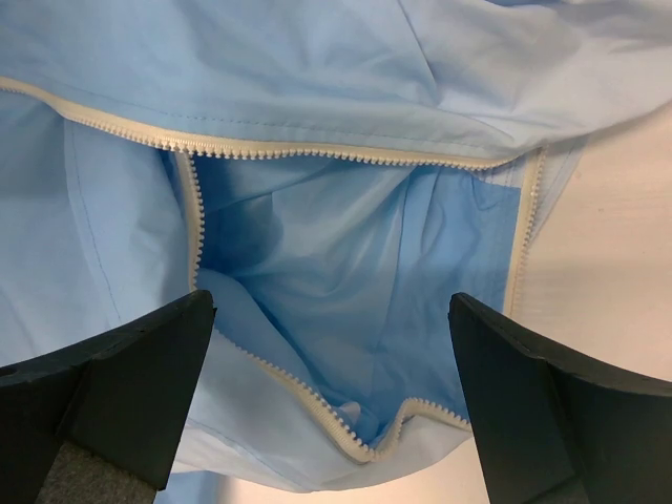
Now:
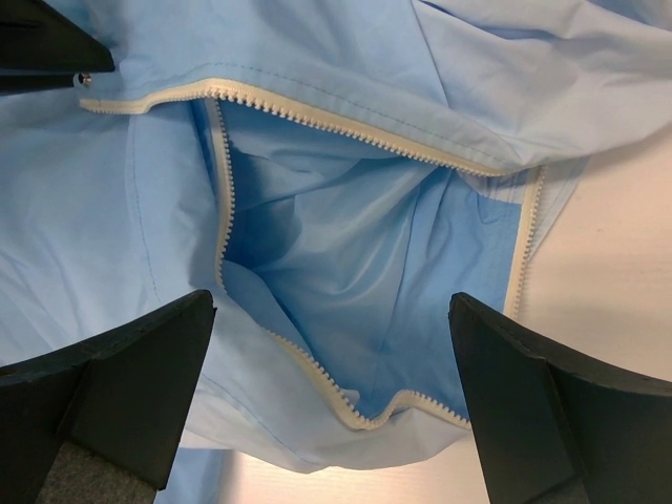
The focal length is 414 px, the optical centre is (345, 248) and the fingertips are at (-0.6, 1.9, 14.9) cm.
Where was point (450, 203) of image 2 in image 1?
[443, 188]
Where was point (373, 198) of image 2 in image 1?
[360, 193]
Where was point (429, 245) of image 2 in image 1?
[424, 236]
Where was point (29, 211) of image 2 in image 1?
out of view
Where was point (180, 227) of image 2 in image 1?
[143, 251]
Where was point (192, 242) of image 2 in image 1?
[160, 267]
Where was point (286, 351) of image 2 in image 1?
[273, 377]
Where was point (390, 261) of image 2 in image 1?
[382, 257]
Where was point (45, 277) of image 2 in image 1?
out of view
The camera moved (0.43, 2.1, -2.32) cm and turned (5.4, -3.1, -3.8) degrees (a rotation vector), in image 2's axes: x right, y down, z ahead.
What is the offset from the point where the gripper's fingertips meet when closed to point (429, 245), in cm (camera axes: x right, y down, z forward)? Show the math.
Match in image 1: (424, 236)
Lens distortion: small
With the camera's turn undone = (424, 236) rotated by (-5.4, 3.1, 3.8) degrees = (447, 281)
Shift in y = 281 - 245 = 36 px
Pixels from centre = 281 - 248 = 33 px
Depth = (focal length * move down - pixels from centre * move ahead) / shift = (414 * 2.1 - 33 * (-2.32)) / 36 = (869.4 - (-76.56)) / 36 = 945.96 / 36 = 26.3 cm
Right of the camera = (x - centre x) * depth / focal length = (429 - 345) * 26.3 / 414 = 5.3 cm
Down from the camera = (y - centre y) * depth / focal length = (245 - 248) * 26.3 / 414 = -0.2 cm
Offset = (right, down, depth) - fingertips = (5.3, -0.2, 26.3) - (-0.6, 1.9, 14.9) = (5.9, -2.1, 11.4) cm
Between the fingers? no
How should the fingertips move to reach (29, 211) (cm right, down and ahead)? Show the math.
Match in image 1: out of view, so can't triangulate
Depth by eye ~ 24.7 cm
Right of the camera ~ -19.1 cm
Down from the camera ~ -2.3 cm
Offset = (right, down, depth) - fingertips = (-19.1, -2.3, 24.7) - (-0.6, 1.9, 14.9) = (-18.5, -4.2, 9.8) cm
Between the fingers? no
